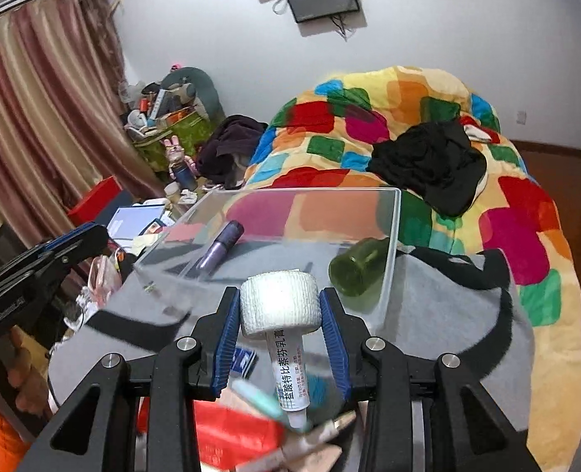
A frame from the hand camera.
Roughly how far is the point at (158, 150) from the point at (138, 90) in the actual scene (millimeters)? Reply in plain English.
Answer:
Somewhere around 616 millimetres.
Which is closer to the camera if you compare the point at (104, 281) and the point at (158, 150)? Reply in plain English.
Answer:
The point at (104, 281).
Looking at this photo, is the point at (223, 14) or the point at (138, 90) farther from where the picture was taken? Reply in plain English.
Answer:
The point at (138, 90) is farther.
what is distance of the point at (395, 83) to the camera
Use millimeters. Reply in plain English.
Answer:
Its depth is about 650 millimetres.
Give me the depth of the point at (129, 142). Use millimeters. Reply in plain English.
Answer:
Maybe 1614 millimetres.
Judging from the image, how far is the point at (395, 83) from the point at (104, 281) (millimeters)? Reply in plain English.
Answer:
I'd say 1100 millimetres.
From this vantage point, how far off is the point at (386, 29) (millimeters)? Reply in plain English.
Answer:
About 1068 millimetres.
